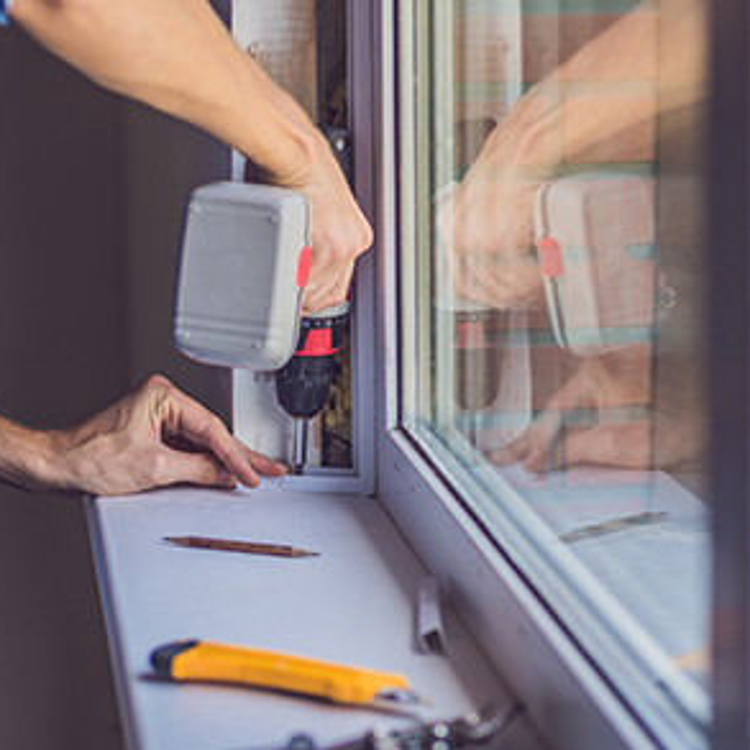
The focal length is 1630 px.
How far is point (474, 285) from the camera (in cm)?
106.6
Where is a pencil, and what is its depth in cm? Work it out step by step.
Position in the image: (239, 546)
Opposite edges: (165, 538), (316, 554)
Apparent size = sqrt((316 - 165)^2 + (554 - 538)^2) = 152 px
True size: about 9.5 cm
Depth = focal length * true size / apparent size = 1630 * 9.5 / 152 = 101.9 cm
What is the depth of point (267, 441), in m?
1.192
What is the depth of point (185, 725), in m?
0.787
